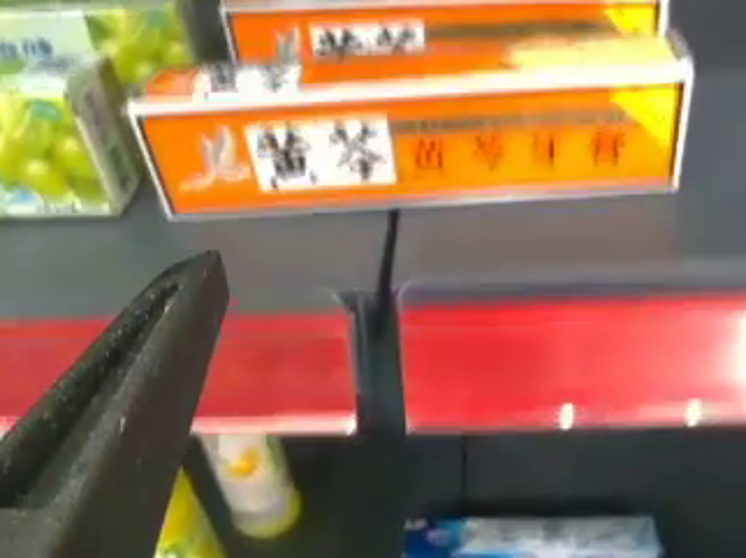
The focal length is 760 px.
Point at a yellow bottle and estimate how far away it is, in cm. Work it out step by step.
Position in the image: (246, 457)
Opposite edges: (223, 492), (286, 468)
Size in the image = sqrt((286 - 223)^2 + (492 - 468)^2) = 67 px
Actual size: about 5.2 cm
Depth = focal length * actual size / size in the image = 760 * 5.2 / 67 = 59.0 cm
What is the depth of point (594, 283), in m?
0.233
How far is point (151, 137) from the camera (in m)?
0.257
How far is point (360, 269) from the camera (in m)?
0.243
